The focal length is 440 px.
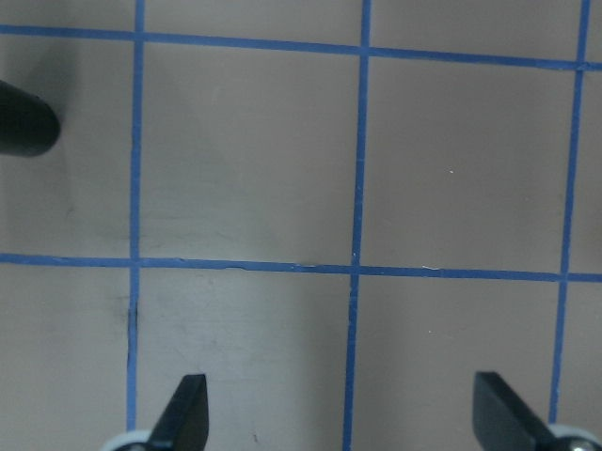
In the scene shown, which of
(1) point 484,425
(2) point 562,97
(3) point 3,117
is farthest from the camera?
(2) point 562,97

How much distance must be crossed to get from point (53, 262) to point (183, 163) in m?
0.178

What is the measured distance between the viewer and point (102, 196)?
46.8 centimetres

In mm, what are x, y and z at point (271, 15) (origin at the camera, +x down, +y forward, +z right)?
(-225, 467, -36)

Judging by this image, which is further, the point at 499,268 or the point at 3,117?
the point at 499,268

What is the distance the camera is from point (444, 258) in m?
0.491

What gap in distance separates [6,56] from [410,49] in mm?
432

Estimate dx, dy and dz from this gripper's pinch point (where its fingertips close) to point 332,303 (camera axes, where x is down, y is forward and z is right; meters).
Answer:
(0.030, 0.326, 0.019)

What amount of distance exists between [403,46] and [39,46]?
1.272ft

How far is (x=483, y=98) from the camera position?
19.03 inches

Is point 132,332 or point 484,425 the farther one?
point 132,332

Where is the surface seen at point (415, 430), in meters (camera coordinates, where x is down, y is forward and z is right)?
(0.237, 0.499, 0.126)

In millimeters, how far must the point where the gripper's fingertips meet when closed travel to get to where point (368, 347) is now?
346

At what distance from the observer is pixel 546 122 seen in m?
0.488

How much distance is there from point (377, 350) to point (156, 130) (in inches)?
13.58

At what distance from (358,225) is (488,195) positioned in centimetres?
15.1

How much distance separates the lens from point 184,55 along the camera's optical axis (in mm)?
465

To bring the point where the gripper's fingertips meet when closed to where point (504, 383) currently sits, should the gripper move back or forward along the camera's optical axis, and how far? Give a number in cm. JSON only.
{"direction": "back", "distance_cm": 2.6}

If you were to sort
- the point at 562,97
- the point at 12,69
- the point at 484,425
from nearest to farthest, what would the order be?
the point at 484,425 < the point at 12,69 < the point at 562,97

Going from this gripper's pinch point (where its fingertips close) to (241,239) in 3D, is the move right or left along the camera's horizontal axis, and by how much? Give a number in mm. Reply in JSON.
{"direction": "left", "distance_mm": 82}

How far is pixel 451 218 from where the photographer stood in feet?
1.603

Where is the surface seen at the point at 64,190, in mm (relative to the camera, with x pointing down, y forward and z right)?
(-37, 466, -258)

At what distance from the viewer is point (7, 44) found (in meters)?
0.455

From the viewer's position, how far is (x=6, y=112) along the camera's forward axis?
37.6cm

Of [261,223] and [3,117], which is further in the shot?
[261,223]

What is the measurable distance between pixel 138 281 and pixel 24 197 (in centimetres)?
15.0

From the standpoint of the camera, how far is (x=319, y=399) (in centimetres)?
49.2
